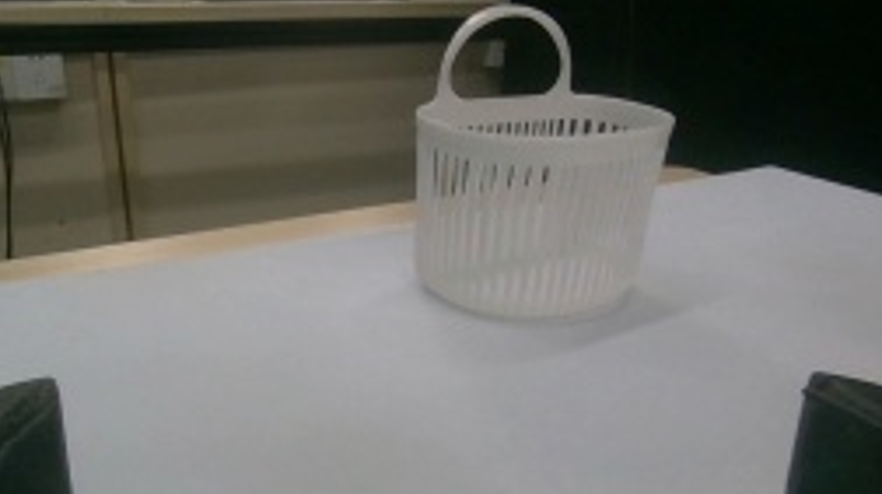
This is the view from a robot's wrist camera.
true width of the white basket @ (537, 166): 11.8 centimetres.
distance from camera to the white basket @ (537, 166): 34.2 centimetres.
